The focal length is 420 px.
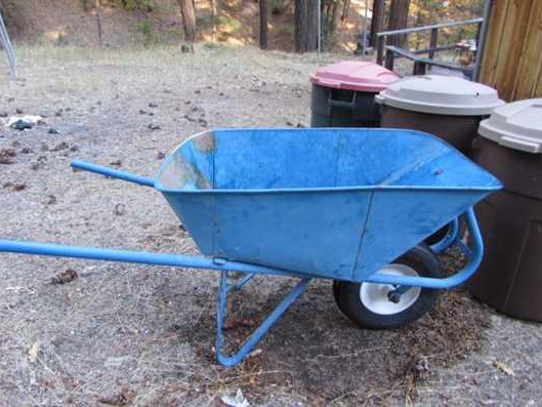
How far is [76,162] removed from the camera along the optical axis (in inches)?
91.7

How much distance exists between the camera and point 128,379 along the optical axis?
2058mm

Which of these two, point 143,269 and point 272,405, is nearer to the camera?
point 272,405

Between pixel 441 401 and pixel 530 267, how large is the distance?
912 millimetres

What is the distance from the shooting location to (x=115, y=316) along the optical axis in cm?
250

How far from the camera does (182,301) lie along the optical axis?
103 inches

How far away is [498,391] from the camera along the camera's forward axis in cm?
202

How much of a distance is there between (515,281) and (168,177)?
1.96 metres

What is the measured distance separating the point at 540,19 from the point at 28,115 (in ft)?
20.1

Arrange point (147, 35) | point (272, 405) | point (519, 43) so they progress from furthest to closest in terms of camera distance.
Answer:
point (147, 35), point (519, 43), point (272, 405)

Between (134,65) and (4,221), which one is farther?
(134,65)

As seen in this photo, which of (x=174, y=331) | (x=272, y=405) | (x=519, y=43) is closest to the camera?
(x=272, y=405)

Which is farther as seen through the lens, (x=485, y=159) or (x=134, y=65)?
(x=134, y=65)

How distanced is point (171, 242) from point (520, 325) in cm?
237

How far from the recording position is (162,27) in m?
22.4

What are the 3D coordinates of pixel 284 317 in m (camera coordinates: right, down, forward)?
(0.08, 0.67, 2.48)

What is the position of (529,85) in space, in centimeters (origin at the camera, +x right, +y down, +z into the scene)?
(214, -98, 354)

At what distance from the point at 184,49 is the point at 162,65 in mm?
2483

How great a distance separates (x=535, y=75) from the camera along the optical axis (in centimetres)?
348

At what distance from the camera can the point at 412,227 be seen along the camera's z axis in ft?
5.94

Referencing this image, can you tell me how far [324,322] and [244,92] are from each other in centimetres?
631

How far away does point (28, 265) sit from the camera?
9.61ft

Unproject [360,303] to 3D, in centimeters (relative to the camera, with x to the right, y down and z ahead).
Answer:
(48, 54, 227)
